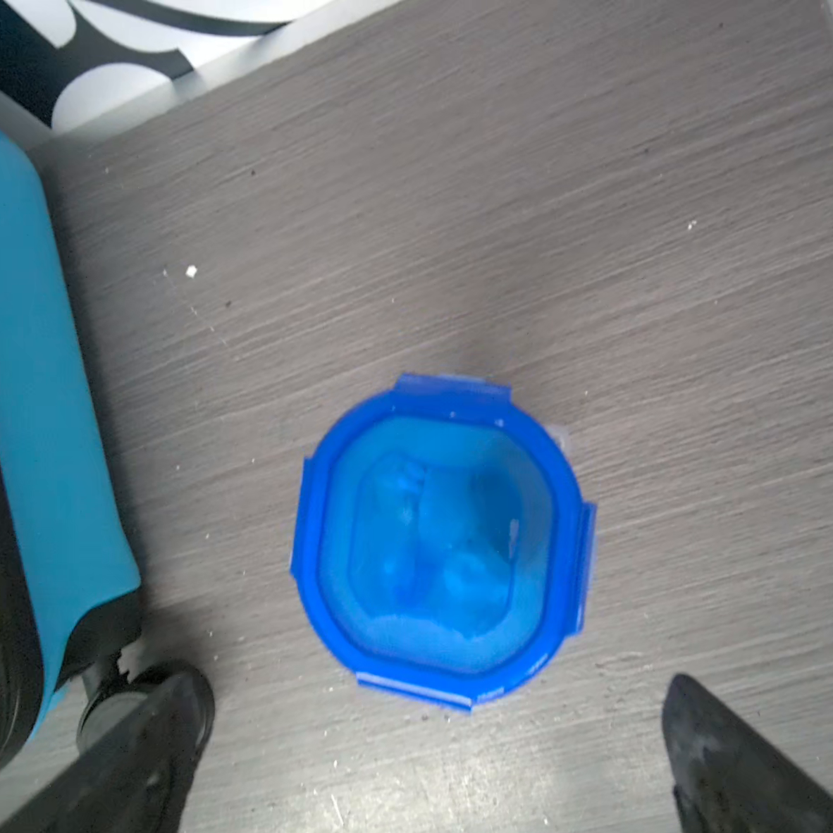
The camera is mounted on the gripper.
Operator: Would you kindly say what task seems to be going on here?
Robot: It looks like the camera is positioned over a blue-lidded container, possibly to pick it up, though the exact task isn't certain.
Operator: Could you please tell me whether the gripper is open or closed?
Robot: The gripper is open, with its two dark fingers spread well apart.
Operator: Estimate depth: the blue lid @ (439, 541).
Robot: 13.5cm, roughly.
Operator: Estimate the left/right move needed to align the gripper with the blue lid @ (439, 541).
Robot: About 0.2cm to the right.
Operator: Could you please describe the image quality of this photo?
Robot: The photo is fairly evenly lit but somewhat soft and grainy, with a bright reflection near the bottom.
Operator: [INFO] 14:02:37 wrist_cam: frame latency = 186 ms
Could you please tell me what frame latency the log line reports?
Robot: The log line reports a frame latency of 186 ms.
